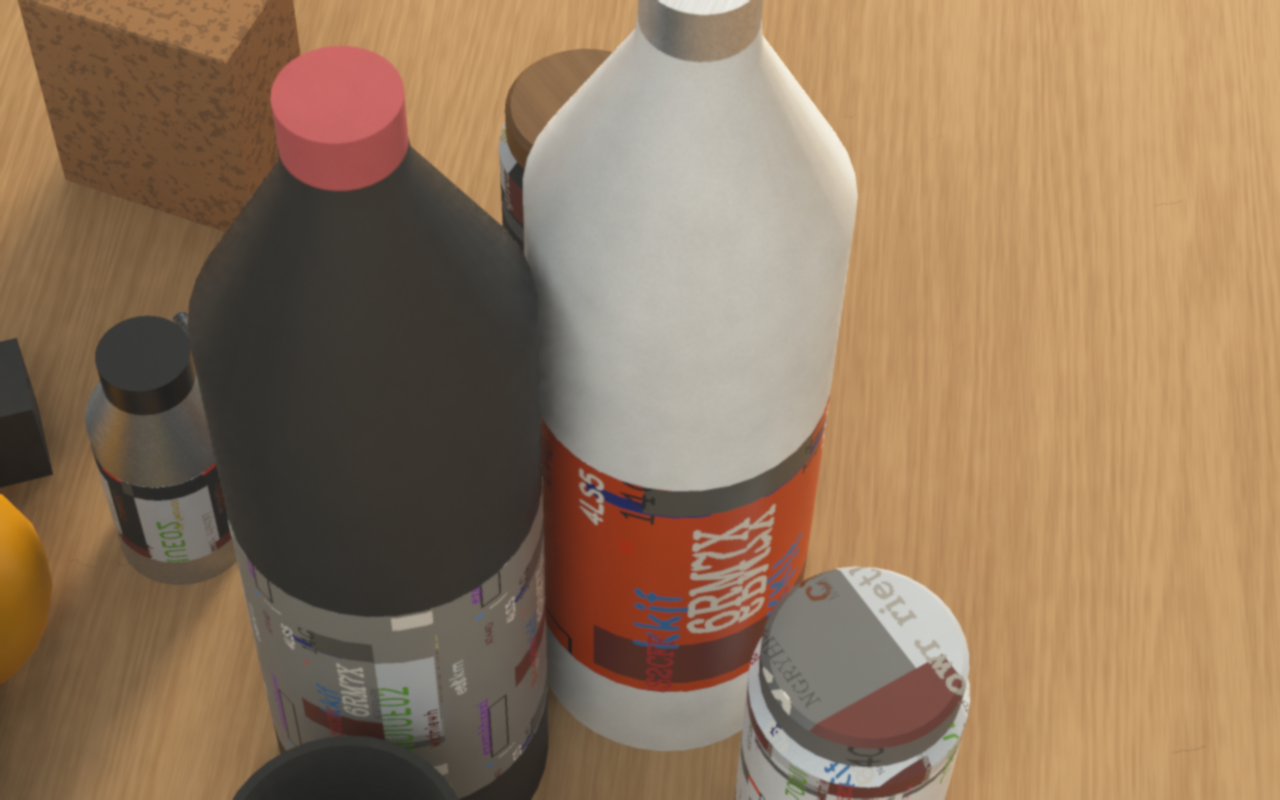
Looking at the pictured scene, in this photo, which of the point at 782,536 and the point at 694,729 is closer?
the point at 782,536

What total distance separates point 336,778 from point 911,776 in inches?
6.38

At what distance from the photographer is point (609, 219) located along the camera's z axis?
23.41 inches

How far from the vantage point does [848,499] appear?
33.39 inches

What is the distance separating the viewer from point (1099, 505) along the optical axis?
2.784 ft

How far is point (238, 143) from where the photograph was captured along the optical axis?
0.866m

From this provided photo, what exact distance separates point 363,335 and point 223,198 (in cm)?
35.3

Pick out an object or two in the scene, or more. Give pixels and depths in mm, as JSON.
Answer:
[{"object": "bottle", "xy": [157, 454], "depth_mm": 762}]

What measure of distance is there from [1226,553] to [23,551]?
1.348 ft

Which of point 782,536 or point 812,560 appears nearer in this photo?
point 782,536

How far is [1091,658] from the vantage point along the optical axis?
812mm

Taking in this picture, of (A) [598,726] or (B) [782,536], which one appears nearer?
(B) [782,536]

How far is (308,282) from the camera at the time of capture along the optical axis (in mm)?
556

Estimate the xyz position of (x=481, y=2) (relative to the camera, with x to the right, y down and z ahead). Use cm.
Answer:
(-6.6, -16.5, 99.0)

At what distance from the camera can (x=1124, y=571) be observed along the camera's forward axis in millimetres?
833

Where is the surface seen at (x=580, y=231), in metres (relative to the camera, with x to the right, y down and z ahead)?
(-0.015, -0.043, 0.601)

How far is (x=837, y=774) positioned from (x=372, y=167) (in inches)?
9.03

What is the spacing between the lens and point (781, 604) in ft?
2.202
